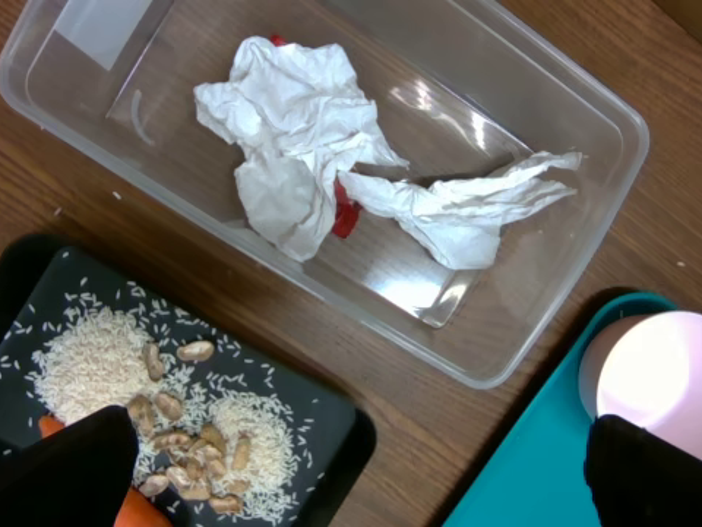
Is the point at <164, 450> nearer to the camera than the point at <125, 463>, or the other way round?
the point at <125, 463>
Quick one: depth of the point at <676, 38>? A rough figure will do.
37 centimetres
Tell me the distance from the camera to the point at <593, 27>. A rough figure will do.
36 centimetres
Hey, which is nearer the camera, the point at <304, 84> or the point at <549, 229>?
the point at <304, 84>
